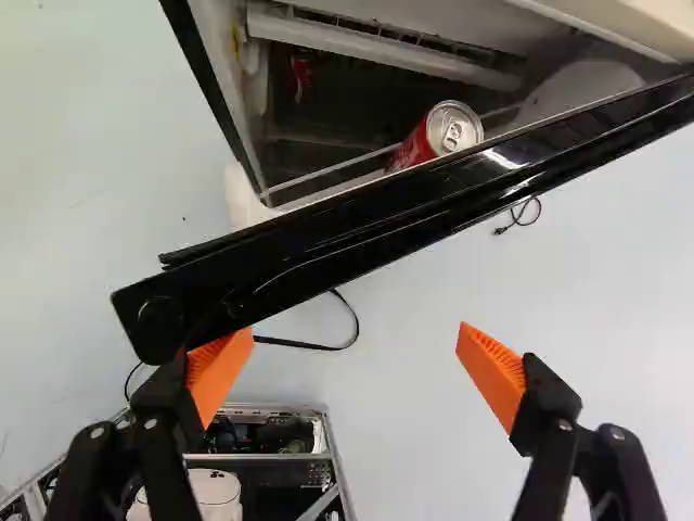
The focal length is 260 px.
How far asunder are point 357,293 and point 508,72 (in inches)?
29.29

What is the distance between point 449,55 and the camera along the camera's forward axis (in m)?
0.306

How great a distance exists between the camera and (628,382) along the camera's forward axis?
122.0cm

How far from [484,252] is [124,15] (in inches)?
59.12

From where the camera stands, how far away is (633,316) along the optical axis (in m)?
1.244

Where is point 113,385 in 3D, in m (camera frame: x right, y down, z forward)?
(-0.675, 0.313, 0.707)

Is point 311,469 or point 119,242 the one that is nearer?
point 311,469

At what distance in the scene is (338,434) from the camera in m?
0.908

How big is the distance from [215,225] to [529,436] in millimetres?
884

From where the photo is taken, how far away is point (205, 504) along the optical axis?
1.363 ft

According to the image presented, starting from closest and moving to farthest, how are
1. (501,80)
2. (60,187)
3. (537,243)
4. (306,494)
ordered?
(501,80)
(306,494)
(60,187)
(537,243)

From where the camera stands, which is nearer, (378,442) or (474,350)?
(474,350)

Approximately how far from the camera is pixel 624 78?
24.7 centimetres

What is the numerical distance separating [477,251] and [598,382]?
2.838 ft

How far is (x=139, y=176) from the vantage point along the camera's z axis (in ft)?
2.485

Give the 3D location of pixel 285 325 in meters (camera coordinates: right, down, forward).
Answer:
(-0.243, 0.180, 0.889)

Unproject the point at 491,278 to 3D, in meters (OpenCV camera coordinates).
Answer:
(0.570, 0.025, 1.097)

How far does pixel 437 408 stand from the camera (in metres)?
1.007

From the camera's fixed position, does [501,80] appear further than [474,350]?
Yes

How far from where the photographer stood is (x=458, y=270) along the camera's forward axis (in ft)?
3.490

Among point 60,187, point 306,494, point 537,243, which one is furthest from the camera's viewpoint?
point 537,243

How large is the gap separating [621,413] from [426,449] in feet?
3.378

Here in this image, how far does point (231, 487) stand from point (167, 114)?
0.998 m
